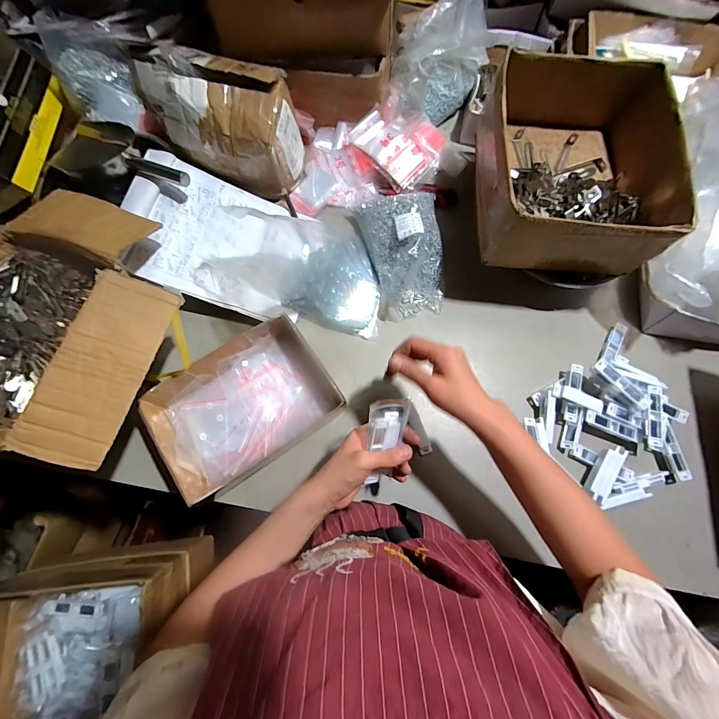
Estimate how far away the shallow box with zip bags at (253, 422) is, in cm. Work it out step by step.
Edges: (159, 457), (319, 360)
Physical size ≈ 28.6 cm
Size in the image = √((319 − 159)² + (457 − 360)²) = 187 px
Focal length ≈ 340 px
Distance from the camera = focal length × physical size / size in the image = 340 × 28.6 / 187 = 52.0 cm
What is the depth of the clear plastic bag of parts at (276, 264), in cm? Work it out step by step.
Edges: (200, 250), (378, 290)
Physical size ≈ 32.5 cm
Size in the image = √((378 − 200)² + (290 − 250)²) = 182 px
Distance from the camera = focal length × physical size / size in the image = 340 × 32.5 / 182 = 60.7 cm
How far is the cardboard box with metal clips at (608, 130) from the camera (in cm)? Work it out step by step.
Edges: (582, 55), (581, 273)
Physical size ≈ 33.9 cm
Size in the image = √((582 − 581)² + (273 − 55)²) = 218 px
Distance from the camera = focal length × physical size / size in the image = 340 × 33.9 / 218 = 52.9 cm
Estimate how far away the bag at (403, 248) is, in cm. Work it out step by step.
Edges: (388, 195), (416, 316)
Physical size ≈ 22.1 cm
Size in the image = √((416 − 388)² + (316 − 195)²) = 124 px
Distance from the camera = focal length × physical size / size in the image = 340 × 22.1 / 124 = 60.6 cm
